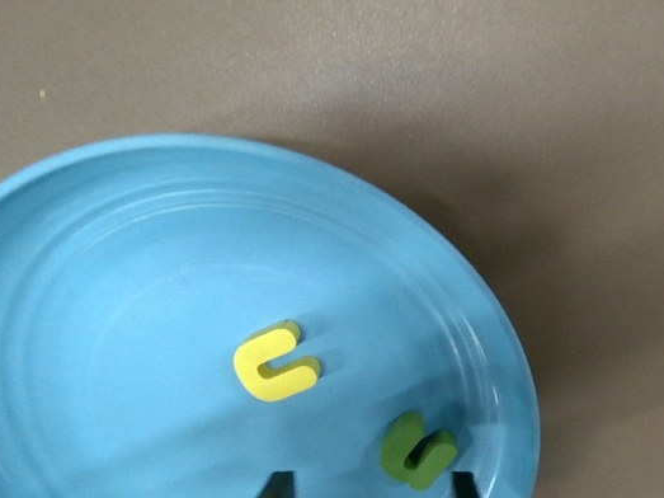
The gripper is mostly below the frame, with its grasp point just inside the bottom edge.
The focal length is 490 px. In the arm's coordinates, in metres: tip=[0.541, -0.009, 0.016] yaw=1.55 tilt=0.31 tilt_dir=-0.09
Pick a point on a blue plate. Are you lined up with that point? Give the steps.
Blue plate: at (121, 253)
Spot straight below the gripper: (374, 466)
Gap right in the image ≈ -0.075 m
Gap up in the image ≈ 0.080 m
Image right, in the arm's axes = (cos(yaw), sin(yaw)) = (cos(1.55), sin(1.55)) = (0.021, 1.000)
Image up, in the arm's axes = (-sin(yaw), cos(yaw)) = (-1.000, 0.021)
Move = gap right × image right + gap up × image up = -0.075 × (0.021, 1.000) + 0.080 × (-1.000, 0.021) = (-0.082, -0.073) m
New position = tip + move = (0.541, -0.009) + (-0.082, -0.073) = (0.459, -0.082) m
Distance to move = √((-0.082)² + (-0.073)²) = 0.110 m
Lined up (within 0.02 m)? 0.110 ≥ 0.02, so no
